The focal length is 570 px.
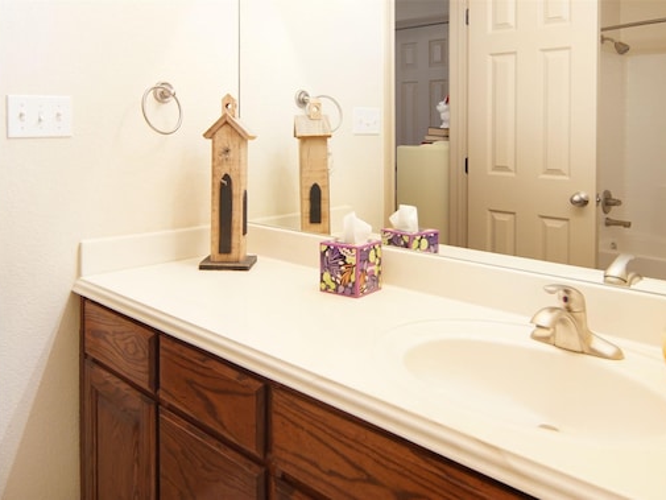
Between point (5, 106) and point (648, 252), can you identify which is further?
point (5, 106)

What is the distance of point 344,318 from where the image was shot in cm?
111

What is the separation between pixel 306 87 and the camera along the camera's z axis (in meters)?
1.73

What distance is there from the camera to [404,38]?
4.49 ft

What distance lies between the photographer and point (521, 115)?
1177mm

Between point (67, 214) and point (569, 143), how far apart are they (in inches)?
46.1

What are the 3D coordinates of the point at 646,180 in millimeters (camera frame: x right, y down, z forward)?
(551, -123, 1038)

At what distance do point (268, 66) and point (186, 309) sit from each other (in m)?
0.96

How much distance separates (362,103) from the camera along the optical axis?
1544mm

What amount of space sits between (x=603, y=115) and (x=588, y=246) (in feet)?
0.80

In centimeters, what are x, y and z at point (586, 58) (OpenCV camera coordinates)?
(47, -35, 108)

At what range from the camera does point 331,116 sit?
165cm

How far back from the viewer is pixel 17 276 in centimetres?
135

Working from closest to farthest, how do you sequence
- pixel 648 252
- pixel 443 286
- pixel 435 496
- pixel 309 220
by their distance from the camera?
pixel 435 496 → pixel 648 252 → pixel 443 286 → pixel 309 220

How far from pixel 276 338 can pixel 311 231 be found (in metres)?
0.69

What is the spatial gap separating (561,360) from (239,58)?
1.33 metres

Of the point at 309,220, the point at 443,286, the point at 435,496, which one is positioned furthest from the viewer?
the point at 309,220

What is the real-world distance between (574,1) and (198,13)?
3.41 feet

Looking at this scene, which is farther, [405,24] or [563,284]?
[405,24]

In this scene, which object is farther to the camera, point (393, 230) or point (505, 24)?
point (393, 230)

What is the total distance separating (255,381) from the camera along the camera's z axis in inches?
36.5

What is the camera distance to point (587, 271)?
1121 mm

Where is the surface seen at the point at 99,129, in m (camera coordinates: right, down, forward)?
(-0.61, -0.31, 1.46)
